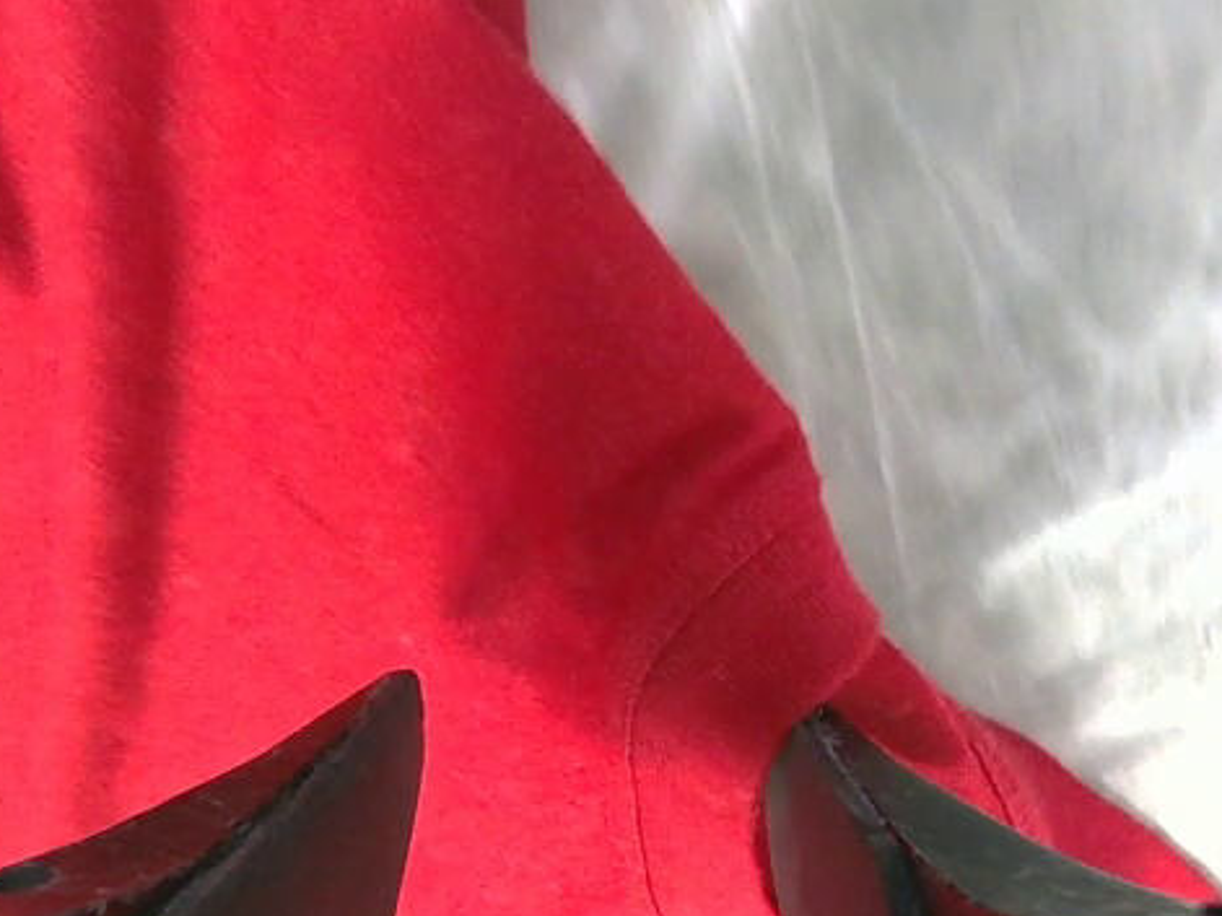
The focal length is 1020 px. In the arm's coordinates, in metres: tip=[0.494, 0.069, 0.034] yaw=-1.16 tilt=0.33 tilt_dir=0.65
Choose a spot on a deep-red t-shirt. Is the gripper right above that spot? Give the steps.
Deep-red t-shirt: pixel (245, 367)
Going straight down, the gripper lands at: (597, 648)
Error right in the picture ≈ -0.051 m
Error up in the picture ≈ 0.042 m
Picture right, in the arm's axes = (cos(yaw), sin(yaw)) = (cos(-1.16), sin(-1.16)) = (0.399, -0.917)
Picture up, in the arm's axes = (-sin(yaw), cos(yaw)) = (0.917, 0.399)
Move = error right · picture right + error up · picture up = -0.051 · (0.399, -0.917) + 0.042 · (0.917, 0.399) = (0.018, 0.064) m
Goal = tip + move = (0.494, 0.069) + (0.018, 0.064) = (0.512, 0.133) m
Length of the move = √(0.018² + 0.064²) = 0.066 m
Lined up (within 0.02 m)? 0.066 ≥ 0.02, so no
